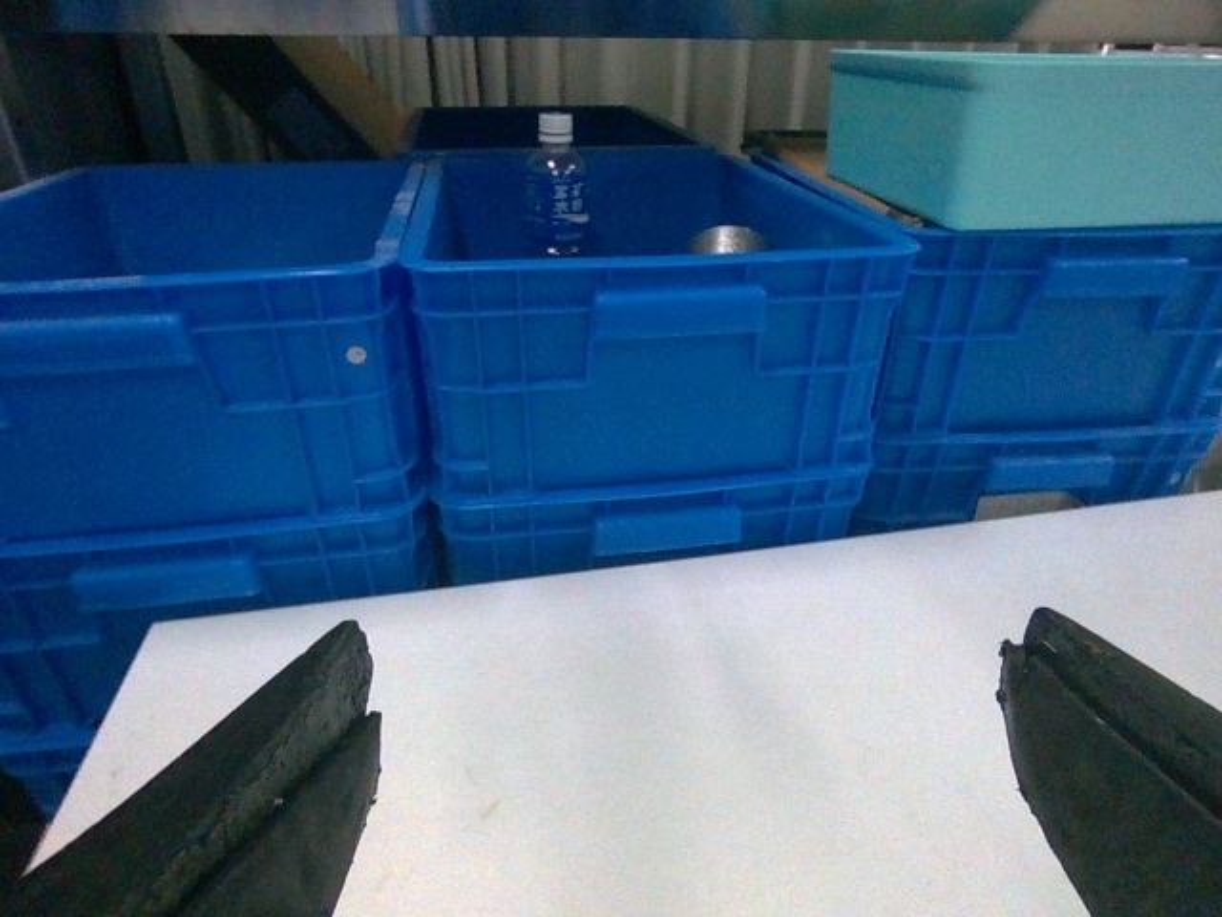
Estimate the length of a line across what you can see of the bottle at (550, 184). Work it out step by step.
Real size ≈ 5.2 cm
Opposite edges: (527, 186), (582, 182)
Size in pixels = √((582 - 527)² + (186 - 182)²) = 55 px
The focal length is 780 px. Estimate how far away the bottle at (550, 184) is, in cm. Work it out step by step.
Depth = focal length · real size / size in pixels = 780 · 5.2 / 55 = 73.7 cm
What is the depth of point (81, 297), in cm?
38.8
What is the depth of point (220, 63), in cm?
108.0
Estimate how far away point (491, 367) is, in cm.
46.2
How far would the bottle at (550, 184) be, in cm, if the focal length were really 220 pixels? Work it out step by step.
Depth = focal length · real size / size in pixels = 220 · 5.2 / 55 = 20.8 cm
